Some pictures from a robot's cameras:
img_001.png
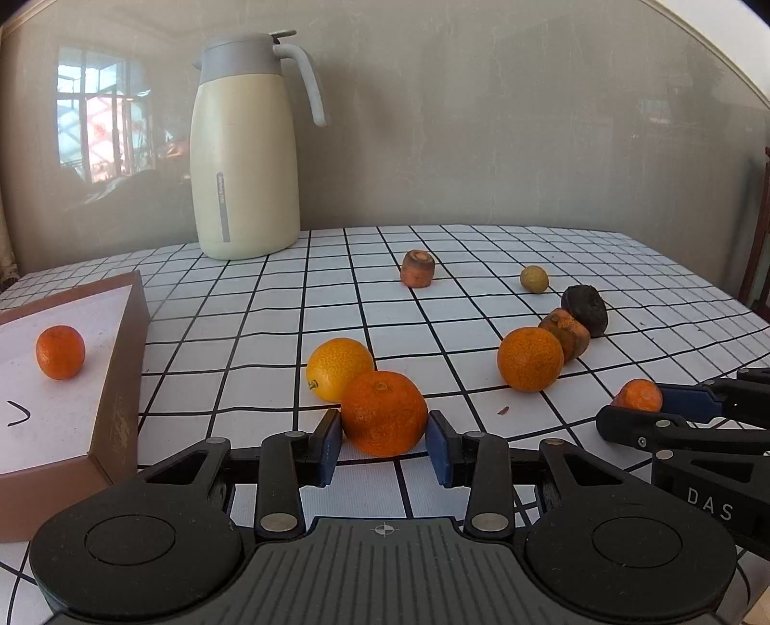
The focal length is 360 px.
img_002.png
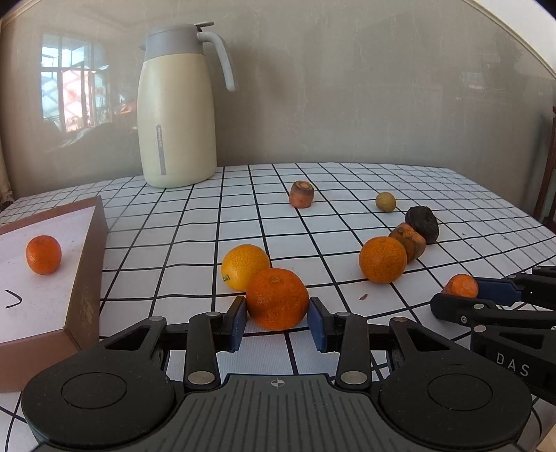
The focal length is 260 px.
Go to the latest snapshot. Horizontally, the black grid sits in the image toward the left.
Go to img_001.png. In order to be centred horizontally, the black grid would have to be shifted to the right.
